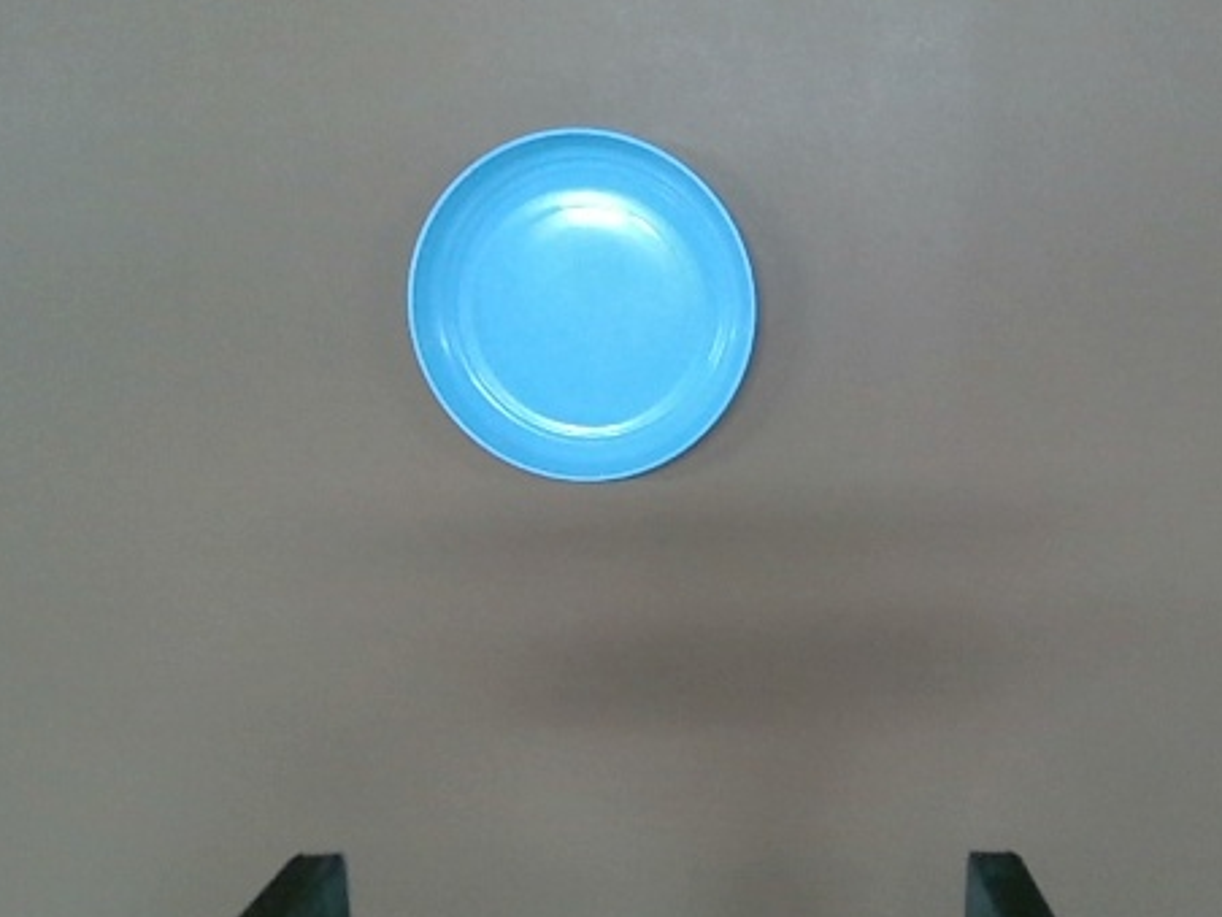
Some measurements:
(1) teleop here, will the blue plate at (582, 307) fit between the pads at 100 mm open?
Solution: no
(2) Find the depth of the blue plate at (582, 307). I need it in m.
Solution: I'd estimate 0.610 m.
